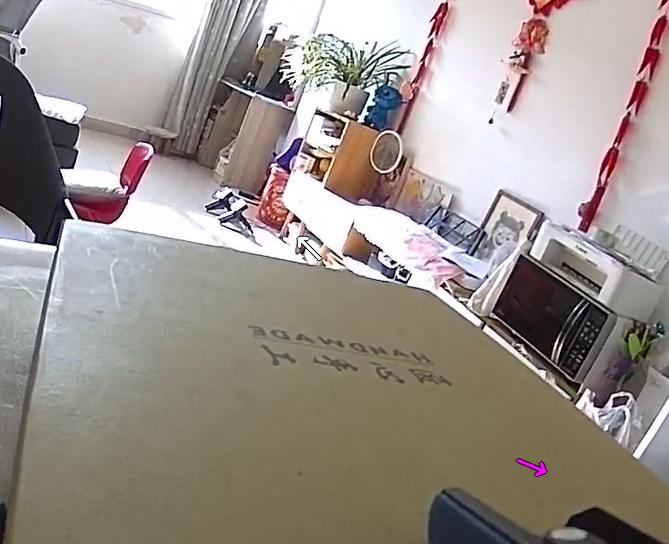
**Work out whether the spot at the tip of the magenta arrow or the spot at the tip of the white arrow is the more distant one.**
The spot at the tip of the white arrow

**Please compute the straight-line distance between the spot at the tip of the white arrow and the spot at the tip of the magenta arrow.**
3.31 metres

